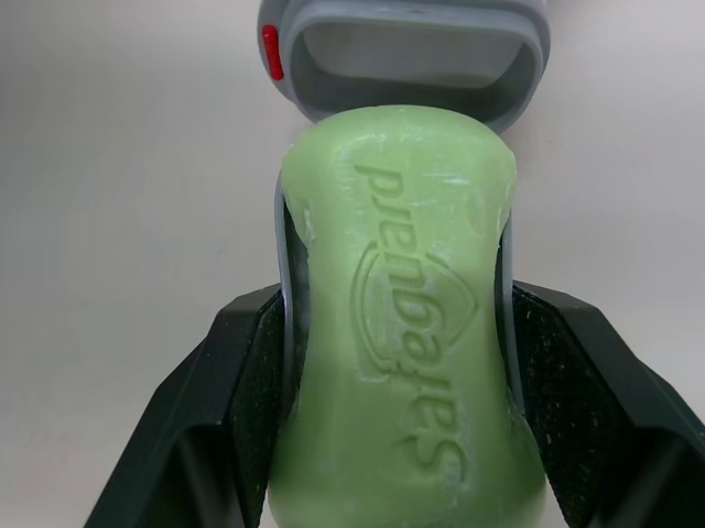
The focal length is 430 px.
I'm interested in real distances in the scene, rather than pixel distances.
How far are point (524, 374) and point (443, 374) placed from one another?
0.020 metres

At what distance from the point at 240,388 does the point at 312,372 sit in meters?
0.017

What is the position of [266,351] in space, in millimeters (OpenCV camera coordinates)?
(-15, 15, 73)

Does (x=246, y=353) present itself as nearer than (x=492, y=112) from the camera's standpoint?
Yes

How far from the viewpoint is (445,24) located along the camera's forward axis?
8.6cm

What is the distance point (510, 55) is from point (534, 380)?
0.232 feet

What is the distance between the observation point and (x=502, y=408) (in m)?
0.074

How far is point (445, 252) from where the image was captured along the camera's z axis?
0.076 metres

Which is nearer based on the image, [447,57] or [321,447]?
[321,447]

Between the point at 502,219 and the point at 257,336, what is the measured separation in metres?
0.051

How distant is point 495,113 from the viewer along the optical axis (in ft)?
0.350

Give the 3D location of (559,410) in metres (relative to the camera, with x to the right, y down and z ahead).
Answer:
(0.033, 0.024, 0.069)

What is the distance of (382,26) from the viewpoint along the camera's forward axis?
3.59 inches

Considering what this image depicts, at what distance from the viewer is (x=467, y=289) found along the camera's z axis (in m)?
0.075

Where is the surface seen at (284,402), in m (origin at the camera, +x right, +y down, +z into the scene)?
(-0.013, 0.025, 0.079)

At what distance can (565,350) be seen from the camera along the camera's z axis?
6.8cm

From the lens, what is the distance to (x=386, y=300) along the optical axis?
0.074m

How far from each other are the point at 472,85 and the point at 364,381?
0.254ft

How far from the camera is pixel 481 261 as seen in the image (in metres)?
0.078

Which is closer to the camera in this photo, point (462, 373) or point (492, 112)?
point (462, 373)

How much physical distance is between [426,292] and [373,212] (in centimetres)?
1.7
